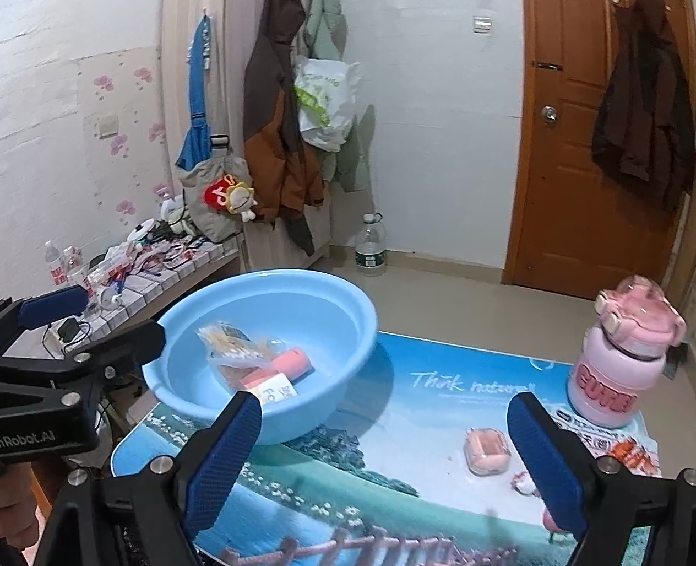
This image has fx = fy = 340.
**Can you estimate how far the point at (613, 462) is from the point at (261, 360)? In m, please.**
0.356 metres.

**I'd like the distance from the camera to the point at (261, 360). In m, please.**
0.369 metres.

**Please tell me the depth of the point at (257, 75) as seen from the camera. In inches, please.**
38.5 inches.

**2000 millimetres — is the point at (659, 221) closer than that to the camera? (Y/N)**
Y.

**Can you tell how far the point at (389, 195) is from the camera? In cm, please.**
170.9 centimetres.

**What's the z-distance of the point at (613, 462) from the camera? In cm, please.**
5.6 centimetres.

